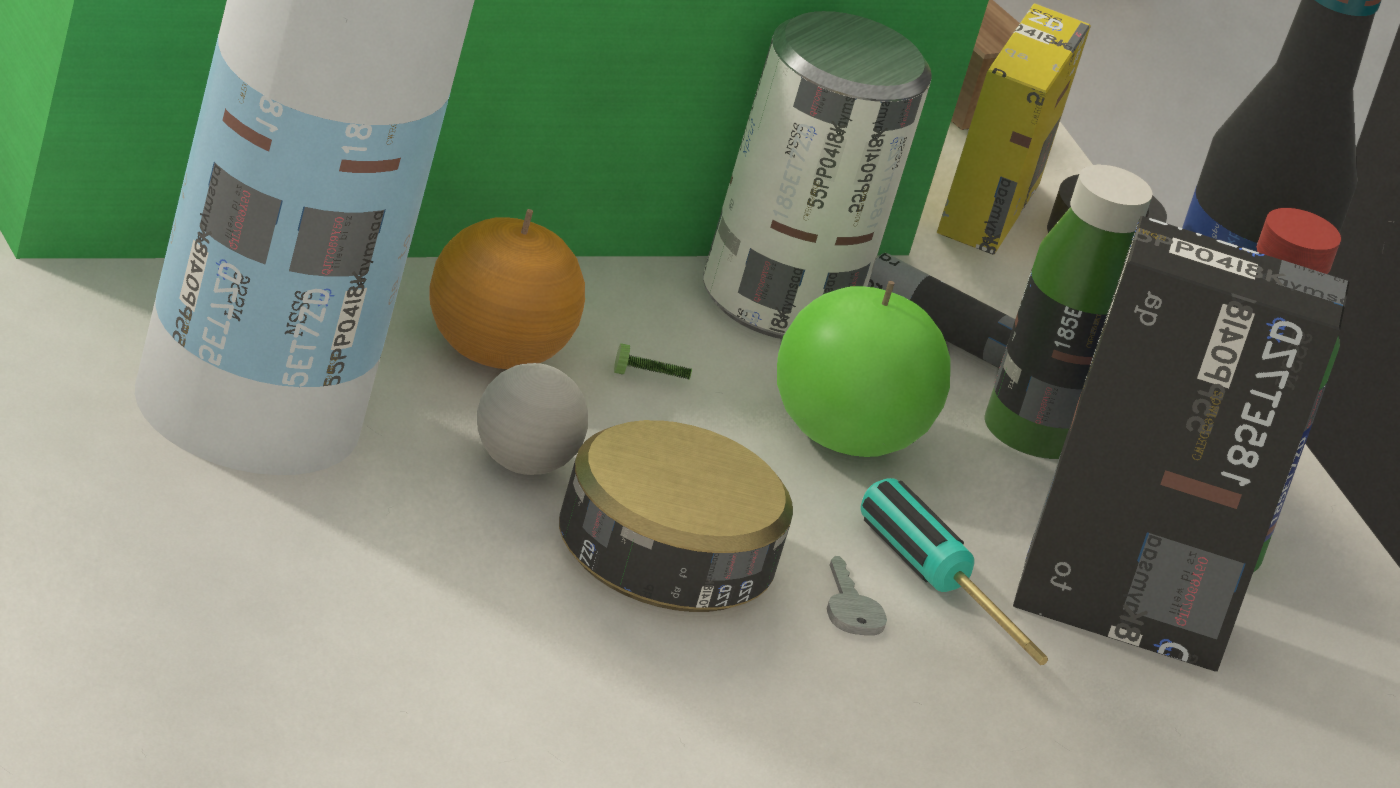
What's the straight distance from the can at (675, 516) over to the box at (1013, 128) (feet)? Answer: 1.1 ft
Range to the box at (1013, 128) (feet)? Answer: 8.3 ft
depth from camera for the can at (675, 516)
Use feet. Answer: 7.4 ft
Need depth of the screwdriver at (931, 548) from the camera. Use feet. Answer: 7.6 ft
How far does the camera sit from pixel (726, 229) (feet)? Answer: 8.0 ft
